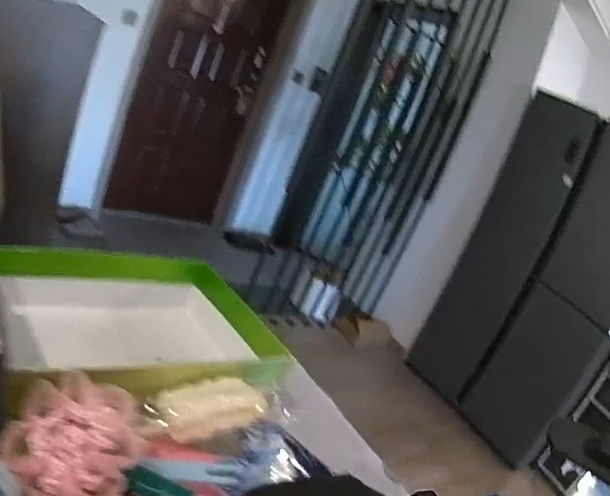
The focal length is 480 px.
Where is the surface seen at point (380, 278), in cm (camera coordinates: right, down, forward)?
(45.2, 17.2, 283.1)

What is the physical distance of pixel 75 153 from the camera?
2.621m

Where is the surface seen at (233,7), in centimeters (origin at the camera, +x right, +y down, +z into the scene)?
(-38.9, -165.6, 292.7)

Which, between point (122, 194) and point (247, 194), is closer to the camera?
point (122, 194)

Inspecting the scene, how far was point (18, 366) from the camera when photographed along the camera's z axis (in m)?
0.366

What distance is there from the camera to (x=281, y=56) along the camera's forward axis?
10.511 feet

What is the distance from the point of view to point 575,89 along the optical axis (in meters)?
2.544

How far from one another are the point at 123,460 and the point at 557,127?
2483 millimetres

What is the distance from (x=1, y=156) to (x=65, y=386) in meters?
1.021

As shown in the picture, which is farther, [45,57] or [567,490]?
[567,490]

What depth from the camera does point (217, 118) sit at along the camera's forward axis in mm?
3233

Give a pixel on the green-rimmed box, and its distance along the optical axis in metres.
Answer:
(135, 325), 0.516 metres

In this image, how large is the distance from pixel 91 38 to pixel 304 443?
1198 millimetres

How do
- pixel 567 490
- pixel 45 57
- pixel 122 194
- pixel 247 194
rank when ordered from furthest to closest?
1. pixel 247 194
2. pixel 122 194
3. pixel 567 490
4. pixel 45 57

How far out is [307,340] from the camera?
2.425 metres

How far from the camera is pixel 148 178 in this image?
3111 mm

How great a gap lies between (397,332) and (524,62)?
175.9cm

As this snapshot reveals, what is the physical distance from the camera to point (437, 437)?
81.34 inches
